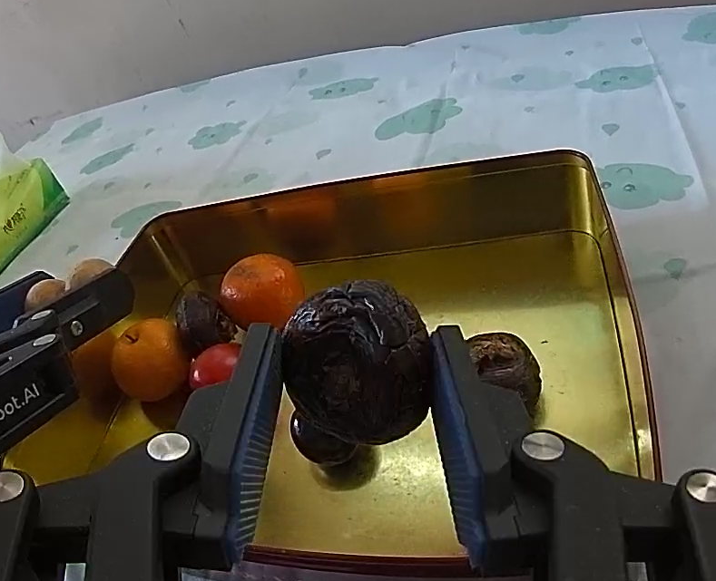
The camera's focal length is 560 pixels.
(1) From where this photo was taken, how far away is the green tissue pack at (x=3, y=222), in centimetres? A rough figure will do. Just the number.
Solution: 43
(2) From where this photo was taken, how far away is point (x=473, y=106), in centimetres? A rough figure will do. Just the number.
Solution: 39
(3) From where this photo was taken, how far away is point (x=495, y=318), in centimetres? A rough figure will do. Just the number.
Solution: 24
